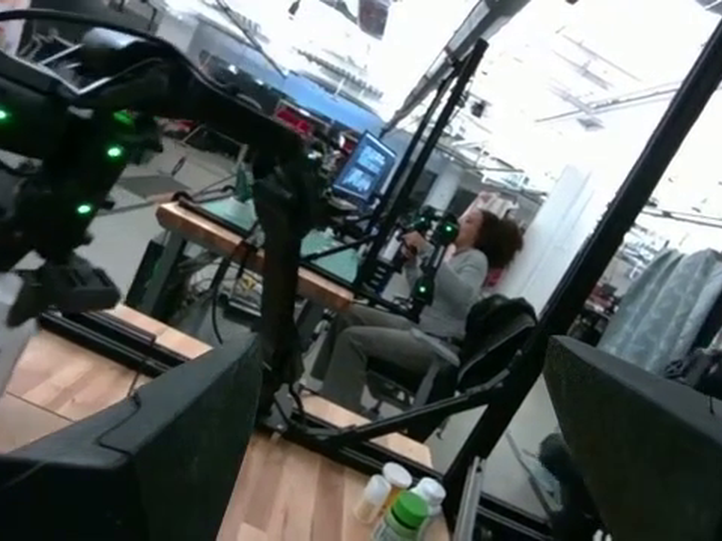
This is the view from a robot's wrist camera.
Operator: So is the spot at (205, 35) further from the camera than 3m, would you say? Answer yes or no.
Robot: yes
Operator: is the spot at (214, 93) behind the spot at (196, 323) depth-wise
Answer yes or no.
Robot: no
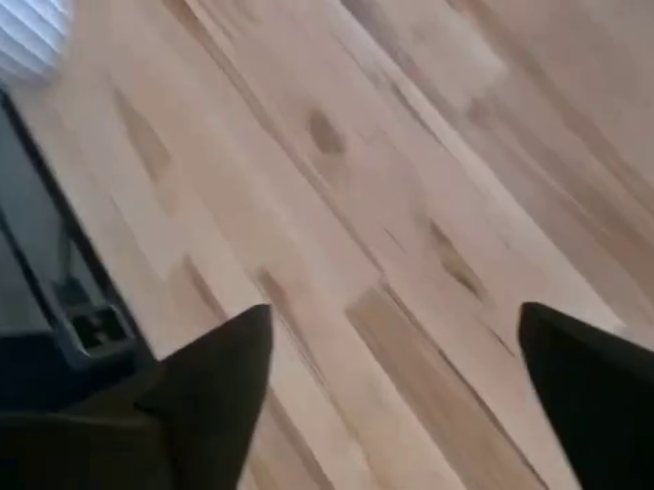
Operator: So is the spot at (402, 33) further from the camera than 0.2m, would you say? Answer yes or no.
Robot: yes
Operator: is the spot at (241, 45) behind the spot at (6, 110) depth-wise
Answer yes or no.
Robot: no
